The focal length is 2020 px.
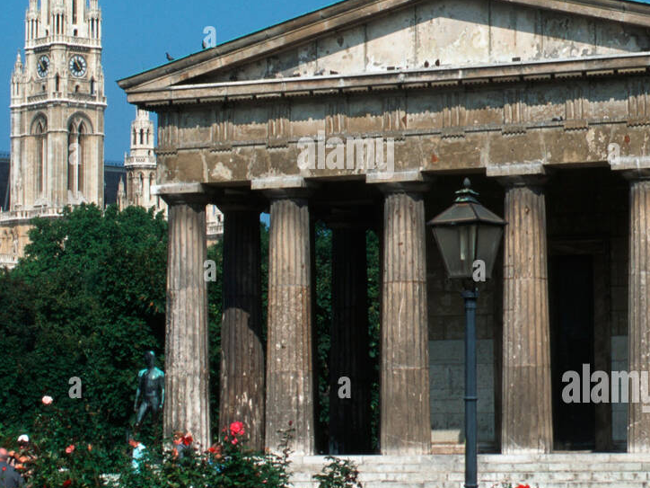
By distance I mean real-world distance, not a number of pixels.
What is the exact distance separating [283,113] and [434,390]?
9.72m

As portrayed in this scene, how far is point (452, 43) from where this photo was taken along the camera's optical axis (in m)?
52.9

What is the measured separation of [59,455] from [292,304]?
2706 cm

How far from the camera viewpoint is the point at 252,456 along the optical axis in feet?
92.5

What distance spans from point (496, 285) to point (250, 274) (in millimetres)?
7096

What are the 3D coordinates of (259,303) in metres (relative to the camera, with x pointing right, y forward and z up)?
(-1.89, 58.83, -1.72)

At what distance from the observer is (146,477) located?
27498 millimetres

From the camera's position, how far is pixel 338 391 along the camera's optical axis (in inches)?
2401

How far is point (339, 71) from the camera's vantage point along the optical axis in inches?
2132

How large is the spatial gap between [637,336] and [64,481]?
2642 cm

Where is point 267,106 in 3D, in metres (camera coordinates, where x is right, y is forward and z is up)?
(-1.56, 55.07, 3.75)

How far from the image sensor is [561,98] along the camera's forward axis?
51.1 meters

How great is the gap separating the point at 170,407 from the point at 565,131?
13.8 meters

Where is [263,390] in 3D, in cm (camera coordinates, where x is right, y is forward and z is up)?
(-177, 5829, -421)

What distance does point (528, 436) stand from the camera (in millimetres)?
50983

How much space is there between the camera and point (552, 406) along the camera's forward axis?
57.7 metres

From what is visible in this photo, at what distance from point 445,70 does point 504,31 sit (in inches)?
72.1

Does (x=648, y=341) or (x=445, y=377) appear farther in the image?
(x=445, y=377)

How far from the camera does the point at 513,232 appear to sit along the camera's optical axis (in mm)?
51711
